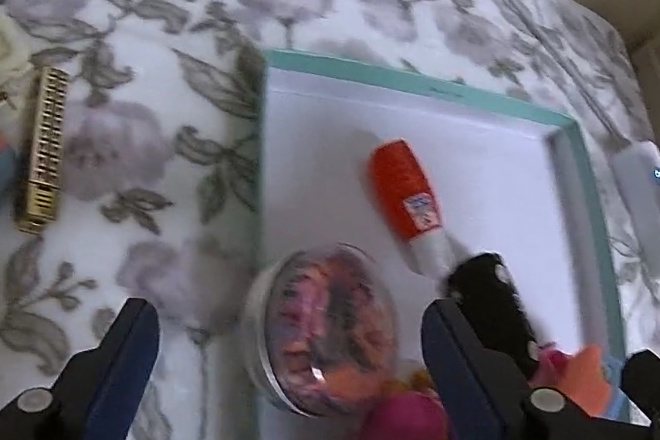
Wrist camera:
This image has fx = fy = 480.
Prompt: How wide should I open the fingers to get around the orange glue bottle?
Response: Approximately 2.8 centimeters

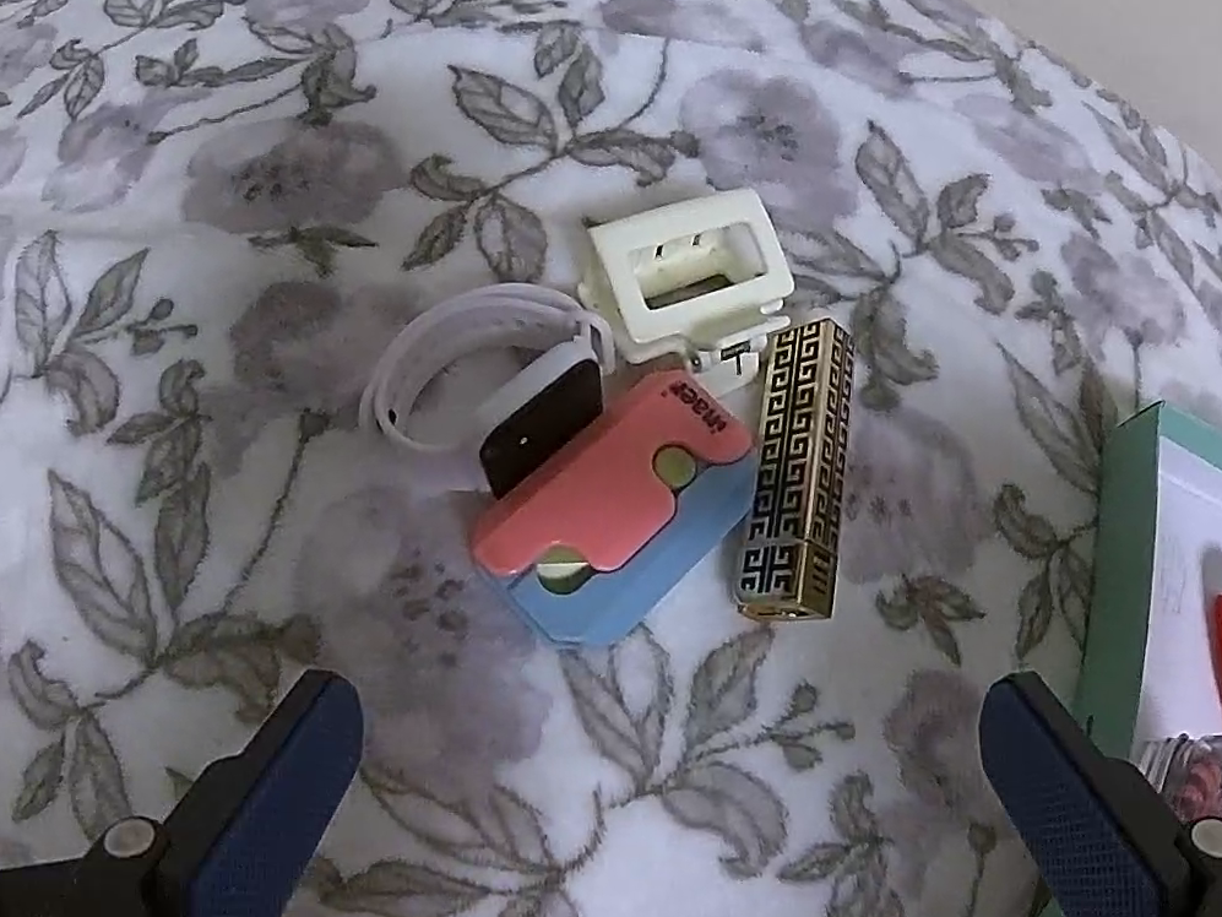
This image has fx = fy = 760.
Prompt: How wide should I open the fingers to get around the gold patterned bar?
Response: Approximately 2.2 centimeters

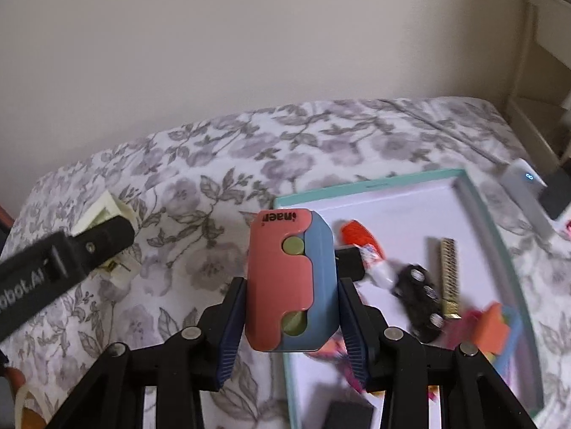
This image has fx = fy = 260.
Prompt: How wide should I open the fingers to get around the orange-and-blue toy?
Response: Approximately 4.0 centimeters

